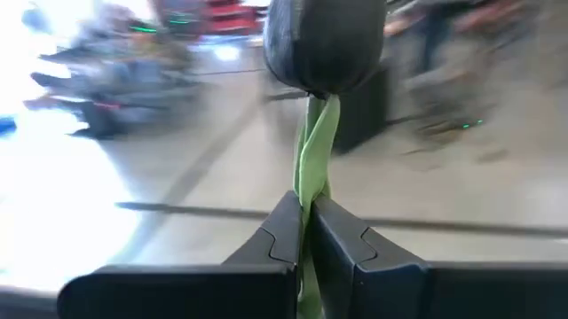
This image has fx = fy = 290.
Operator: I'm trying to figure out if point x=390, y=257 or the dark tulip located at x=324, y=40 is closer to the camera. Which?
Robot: point x=390, y=257
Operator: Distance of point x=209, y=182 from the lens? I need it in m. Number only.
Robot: 2.25
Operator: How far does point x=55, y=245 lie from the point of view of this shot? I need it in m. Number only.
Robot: 1.87
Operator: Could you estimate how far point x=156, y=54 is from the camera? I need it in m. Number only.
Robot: 3.37
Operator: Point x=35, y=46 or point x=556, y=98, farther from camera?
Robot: point x=35, y=46
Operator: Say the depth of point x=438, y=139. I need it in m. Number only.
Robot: 2.30
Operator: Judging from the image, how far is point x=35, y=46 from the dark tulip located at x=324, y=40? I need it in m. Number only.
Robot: 4.44
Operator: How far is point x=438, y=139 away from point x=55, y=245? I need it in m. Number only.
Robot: 2.87
